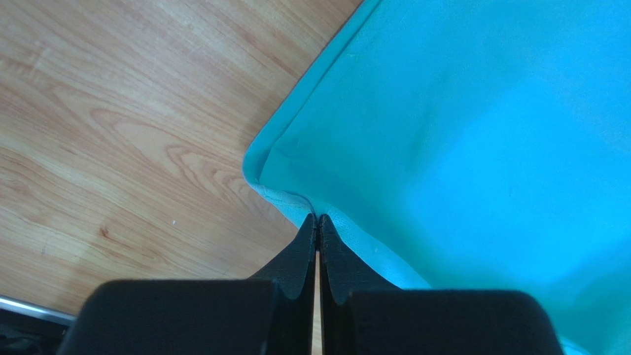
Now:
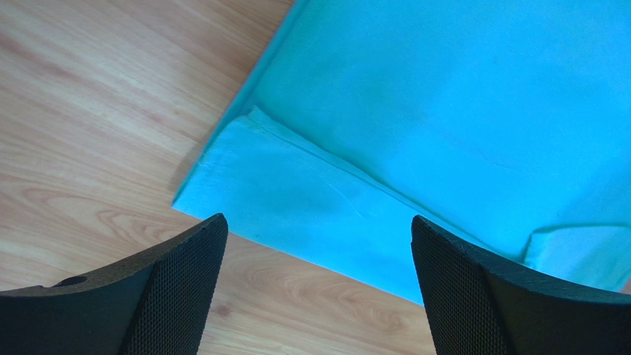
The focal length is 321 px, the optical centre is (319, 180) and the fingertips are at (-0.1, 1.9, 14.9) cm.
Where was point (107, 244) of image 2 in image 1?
[172, 186]
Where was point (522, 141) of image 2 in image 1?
out of view
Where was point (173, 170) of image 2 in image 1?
[257, 106]
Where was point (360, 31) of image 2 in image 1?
out of view
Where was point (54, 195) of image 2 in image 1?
[124, 120]
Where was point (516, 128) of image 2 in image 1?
out of view
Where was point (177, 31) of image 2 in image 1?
out of view
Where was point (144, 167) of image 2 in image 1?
[225, 98]
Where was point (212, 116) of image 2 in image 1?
[314, 43]
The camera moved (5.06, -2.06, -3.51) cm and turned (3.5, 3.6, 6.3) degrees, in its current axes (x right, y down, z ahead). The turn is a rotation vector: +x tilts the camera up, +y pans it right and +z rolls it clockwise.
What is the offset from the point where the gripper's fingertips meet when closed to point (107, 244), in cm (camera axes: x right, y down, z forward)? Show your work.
Match in image 1: (172, 186)
Lens distortion: small
Corrected for the turn = (172, 186) rotated by (-3.5, -3.6, -6.3) degrees = (149, 224)
Parallax in x = 149 − 107 = 42 px
Pixels from centre = 149 − 319 = -170 px
Depth = (focal length × move right − pixels from centre × move ahead) / parallax = (321 × 5.06 − (-170) × (-3.51)) / 42 = (1624.26 − 596.7) / 42 = 1027.56 / 42 = 24.5 cm
Right of the camera ≈ -16.4 cm
Down from the camera ≈ 4.9 cm
Offset = (right, down, depth) − fingertips = (-16.4, 4.9, 24.5) − (-0.1, 1.9, 14.9) = (-16.3, 3.0, 9.6) cm
Between the fingers? no
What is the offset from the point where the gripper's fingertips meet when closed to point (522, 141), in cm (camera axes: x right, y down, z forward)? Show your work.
Match in image 1: out of view, so can't triangulate
Depth ≈ 30.2 cm
Right of the camera ≈ 19.3 cm
Down from the camera ≈ -3.7 cm
Offset = (right, down, depth) − fingertips = (19.3, -3.7, 30.2) − (-0.1, 1.9, 14.9) = (19.4, -5.6, 15.3) cm
Between the fingers? no
